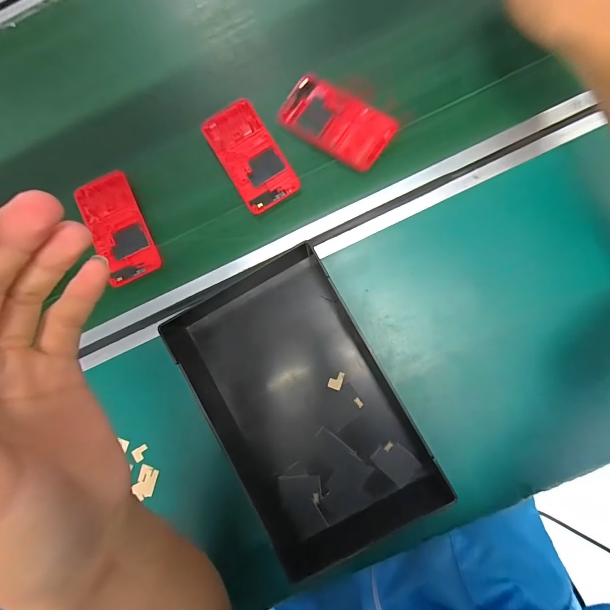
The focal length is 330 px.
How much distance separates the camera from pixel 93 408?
0.565ft

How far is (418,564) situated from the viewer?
34.6cm

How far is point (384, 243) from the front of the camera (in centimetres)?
35.4

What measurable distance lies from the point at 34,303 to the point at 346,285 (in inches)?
10.24

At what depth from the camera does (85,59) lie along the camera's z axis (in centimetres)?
48.2

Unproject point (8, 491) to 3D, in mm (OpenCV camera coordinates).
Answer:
(-89, 56, 99)

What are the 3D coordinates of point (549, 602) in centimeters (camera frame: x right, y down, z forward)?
(23.0, 28.0, 30.9)

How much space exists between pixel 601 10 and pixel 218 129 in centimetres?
34.0

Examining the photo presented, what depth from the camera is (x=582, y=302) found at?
1.091 ft

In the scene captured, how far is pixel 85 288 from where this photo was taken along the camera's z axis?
0.16m

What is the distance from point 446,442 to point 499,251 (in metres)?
0.20

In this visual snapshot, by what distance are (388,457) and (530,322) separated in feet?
0.66

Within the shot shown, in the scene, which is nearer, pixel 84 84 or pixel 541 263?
pixel 541 263

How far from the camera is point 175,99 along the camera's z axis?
0.59 meters

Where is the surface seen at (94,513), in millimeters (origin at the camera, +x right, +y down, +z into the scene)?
(-89, 89, 140)

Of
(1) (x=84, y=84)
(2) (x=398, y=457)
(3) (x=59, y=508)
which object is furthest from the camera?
(1) (x=84, y=84)

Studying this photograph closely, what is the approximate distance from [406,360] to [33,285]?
11.95 inches

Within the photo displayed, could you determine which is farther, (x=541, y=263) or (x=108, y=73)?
(x=108, y=73)

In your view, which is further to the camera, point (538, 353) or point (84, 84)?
point (84, 84)

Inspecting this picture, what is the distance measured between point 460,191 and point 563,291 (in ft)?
0.48

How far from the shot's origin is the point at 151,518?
0.19 metres

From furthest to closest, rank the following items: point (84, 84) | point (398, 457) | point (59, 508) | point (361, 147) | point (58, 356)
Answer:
point (84, 84)
point (361, 147)
point (398, 457)
point (58, 356)
point (59, 508)

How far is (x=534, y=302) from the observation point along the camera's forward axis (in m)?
0.34
